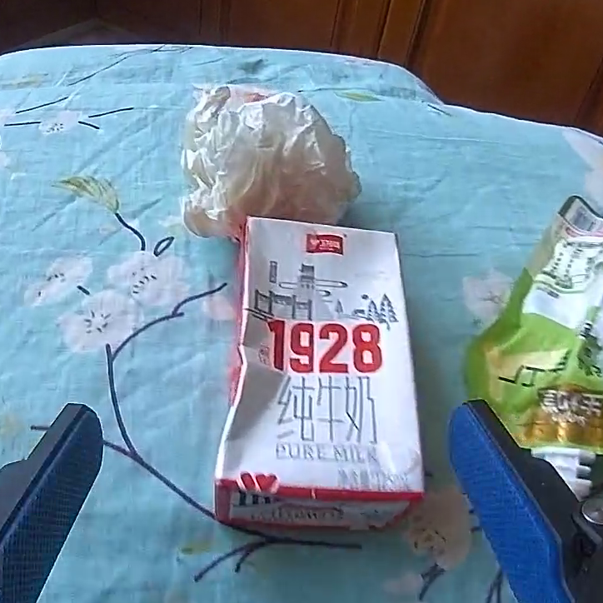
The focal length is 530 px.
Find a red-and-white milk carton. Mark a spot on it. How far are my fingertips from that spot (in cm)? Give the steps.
Where the fingertips would meet: pixel (268, 392), depth: about 13.1 cm
Red-and-white milk carton: pixel (321, 438), depth: about 12.5 cm
Ahead = object depth - fingertip depth = 12.5 - 13.1 = -0.6 cm
Right of the fingertips: about 1.3 cm
Down from the fingertips: about 1.1 cm
Straight-line distance = sqrt(ahead^2 + right^2 + down^2) = sqrt((-0.6)^2 + 1.3^2 + 1.1^2) = 1.8 cm
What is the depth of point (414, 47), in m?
0.748
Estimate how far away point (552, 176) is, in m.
0.268
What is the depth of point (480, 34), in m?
0.660
